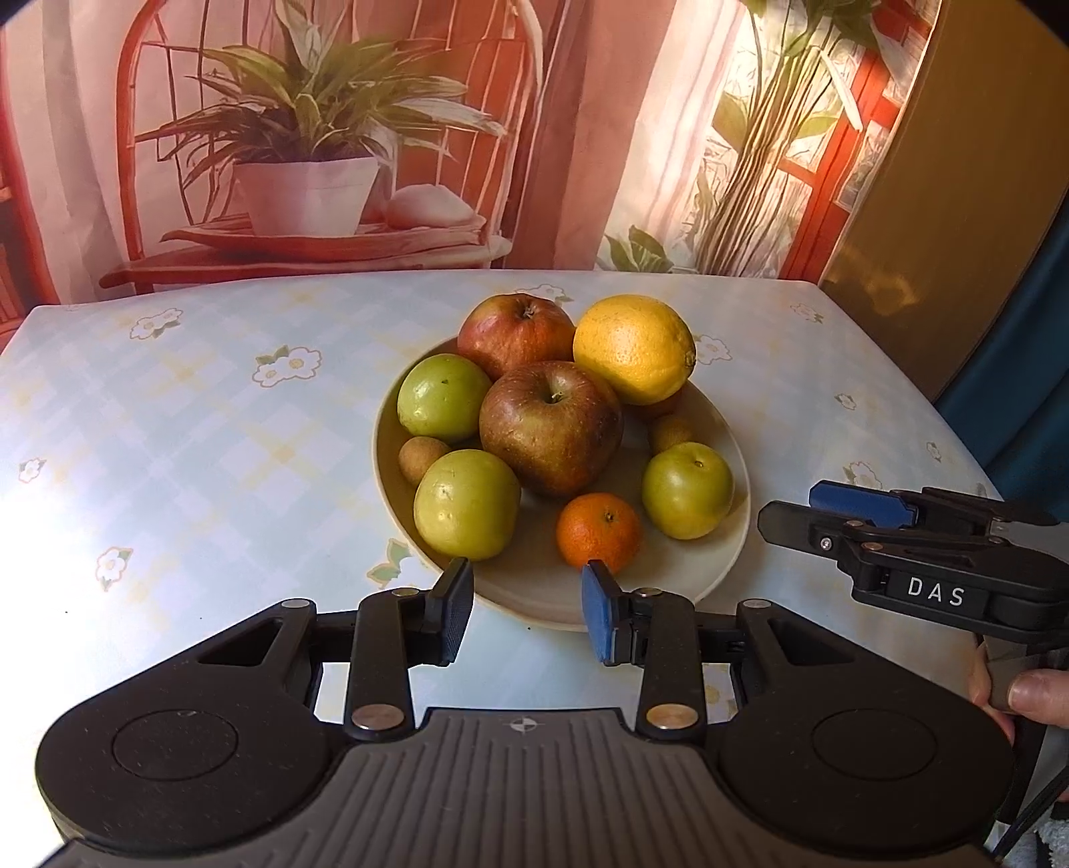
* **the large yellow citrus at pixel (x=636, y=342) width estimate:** 2 in
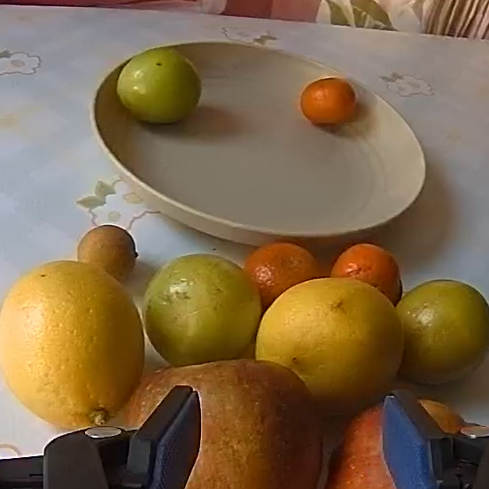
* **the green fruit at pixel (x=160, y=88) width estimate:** 2 in
